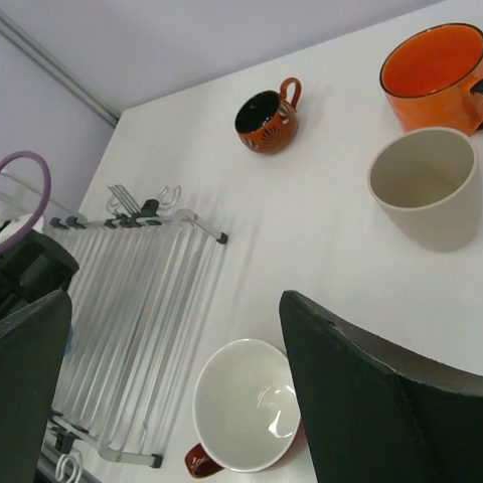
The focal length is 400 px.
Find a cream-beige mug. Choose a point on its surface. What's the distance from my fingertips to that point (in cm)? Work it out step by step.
Where the fingertips would meet: pixel (174, 298), depth ≈ 14.9 cm
Cream-beige mug: pixel (424, 181), depth ≈ 36.1 cm
Ahead = object depth - fingertip depth = 36.1 - 14.9 = 21.2 cm
Right of the fingertips ≈ 22.6 cm
Down from the fingertips ≈ -7.9 cm
Straight-line distance = sqrt(ahead^2 + right^2 + down^2) = sqrt(21.2^2 + 22.6^2 + (-7.9)^2) = 32.0 cm
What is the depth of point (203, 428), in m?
0.36
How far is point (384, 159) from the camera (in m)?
0.34
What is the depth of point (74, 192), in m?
0.95
